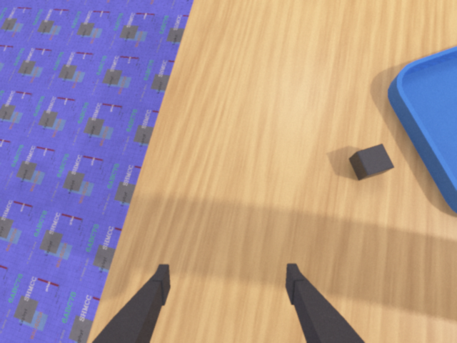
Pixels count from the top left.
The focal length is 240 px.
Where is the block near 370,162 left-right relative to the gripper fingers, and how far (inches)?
4.9 in to the right
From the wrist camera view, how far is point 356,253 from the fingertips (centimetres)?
13.2 cm
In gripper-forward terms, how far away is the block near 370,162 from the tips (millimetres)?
74 mm
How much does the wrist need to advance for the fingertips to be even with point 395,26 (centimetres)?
16.2 cm
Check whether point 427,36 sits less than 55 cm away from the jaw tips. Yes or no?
Yes
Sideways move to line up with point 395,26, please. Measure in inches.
7.3 in to the right
